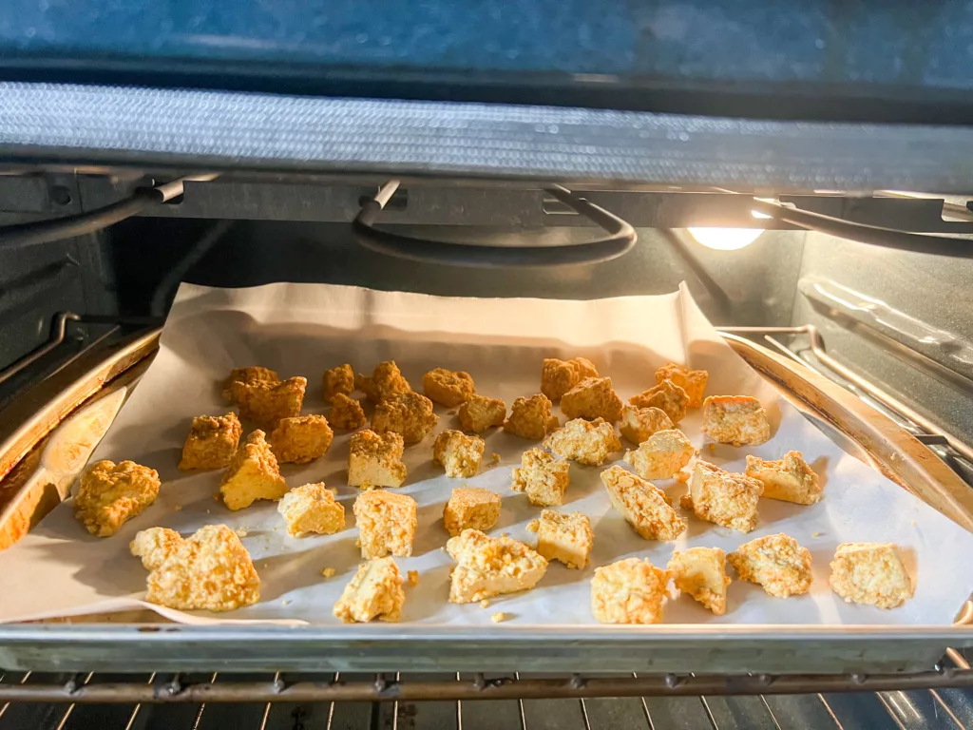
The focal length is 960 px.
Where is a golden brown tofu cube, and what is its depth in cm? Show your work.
Location: (198, 568)
Edge pixels: (131, 553), (258, 584)
Span in pixels = √((258 − 131)² + (584 − 553)²) = 131 px
Actual span ≈ 5.4 cm
Depth = focal length × actual span / span in pixels = 960 × 5.4 / 131 = 39.6 cm
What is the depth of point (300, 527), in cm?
44.0
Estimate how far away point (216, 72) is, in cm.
27.3
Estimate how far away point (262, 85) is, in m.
0.275
